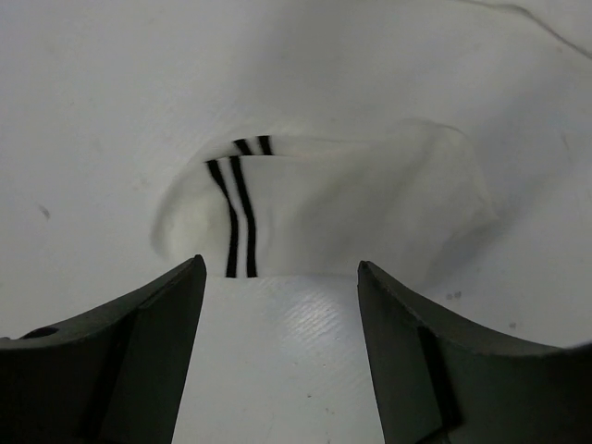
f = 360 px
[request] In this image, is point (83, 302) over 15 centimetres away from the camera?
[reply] yes
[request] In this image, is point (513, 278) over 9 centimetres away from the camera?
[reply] yes
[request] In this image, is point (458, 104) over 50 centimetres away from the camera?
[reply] no
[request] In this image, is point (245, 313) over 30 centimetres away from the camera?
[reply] no
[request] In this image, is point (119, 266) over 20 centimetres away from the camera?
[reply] yes
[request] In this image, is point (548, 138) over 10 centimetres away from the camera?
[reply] yes
